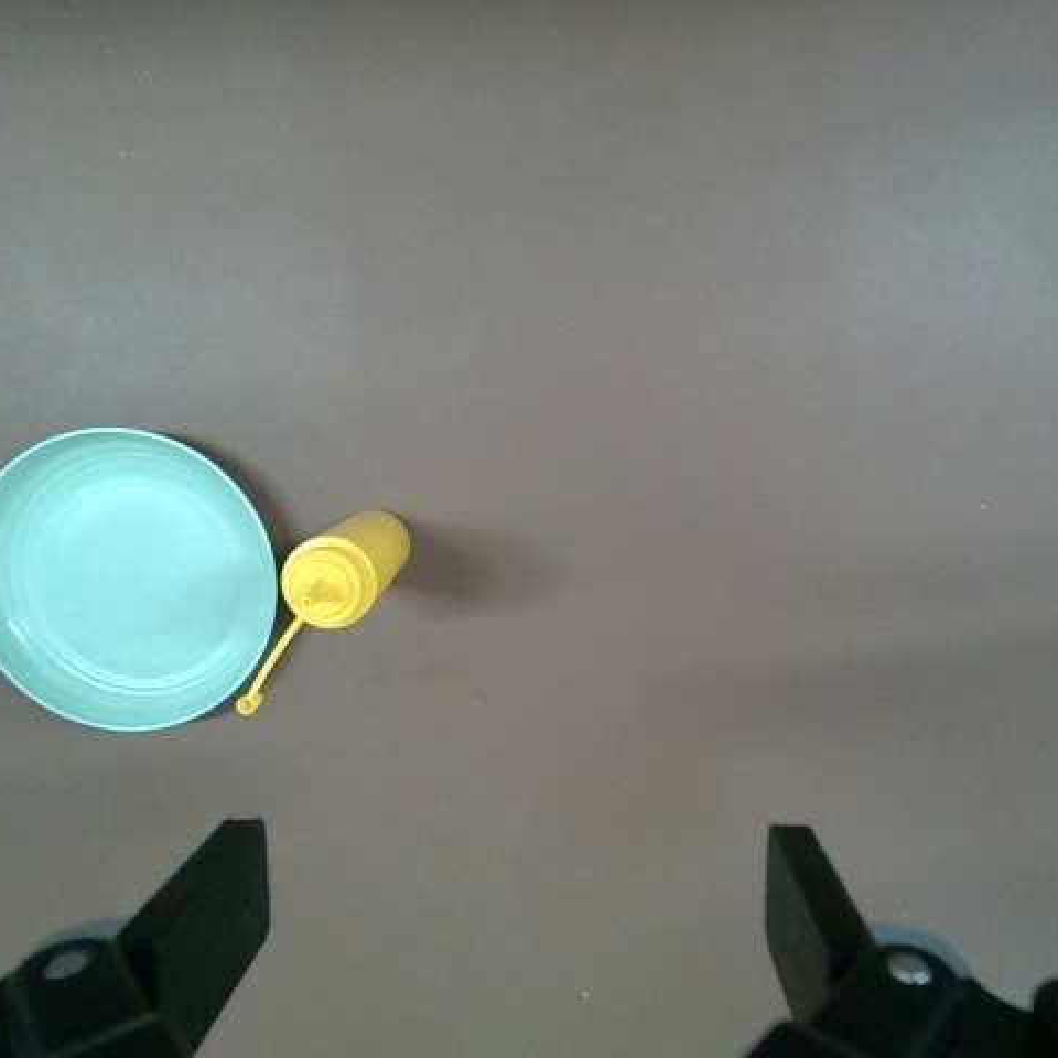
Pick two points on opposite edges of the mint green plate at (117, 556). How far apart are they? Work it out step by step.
Actual size ≈ 19.7 cm
Edges: (120, 428), (120, 730)
Apparent size = 730 − 428 = 302 px
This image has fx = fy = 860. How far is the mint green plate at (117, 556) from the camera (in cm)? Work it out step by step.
Depth = focal length × actual size / apparent size = 860 × 19.7 / 302 = 56.1 cm
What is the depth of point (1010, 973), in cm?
62.8
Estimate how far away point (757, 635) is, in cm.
58.3
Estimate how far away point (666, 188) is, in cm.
53.7
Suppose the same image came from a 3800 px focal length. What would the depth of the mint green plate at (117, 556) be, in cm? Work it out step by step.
Depth = focal length × actual size / apparent size = 3800 × 19.7 / 302 = 247.9 cm
